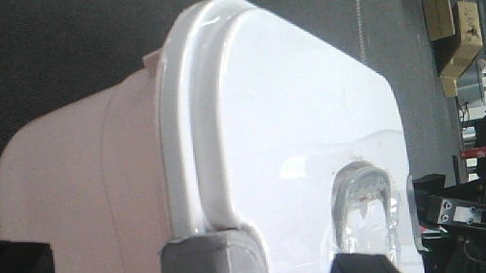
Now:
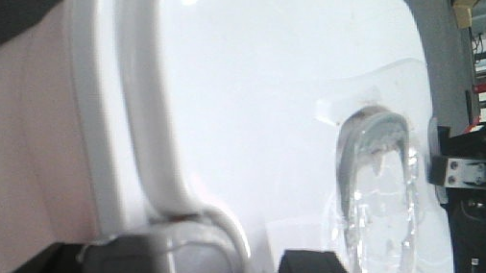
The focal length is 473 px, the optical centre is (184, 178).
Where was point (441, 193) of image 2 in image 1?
[418, 241]
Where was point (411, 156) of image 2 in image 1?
[392, 205]
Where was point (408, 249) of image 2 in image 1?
out of view
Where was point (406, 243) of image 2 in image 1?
out of view
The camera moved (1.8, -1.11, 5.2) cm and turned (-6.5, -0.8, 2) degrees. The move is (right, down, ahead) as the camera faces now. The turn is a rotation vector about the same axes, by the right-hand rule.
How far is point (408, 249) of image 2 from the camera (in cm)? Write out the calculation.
Match in image 1: out of view, so can't triangulate
Depth by eye ≈ 22.3 cm
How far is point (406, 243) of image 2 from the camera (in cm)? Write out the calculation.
Match in image 1: out of view, so can't triangulate
Depth by eye ≈ 22.0 cm
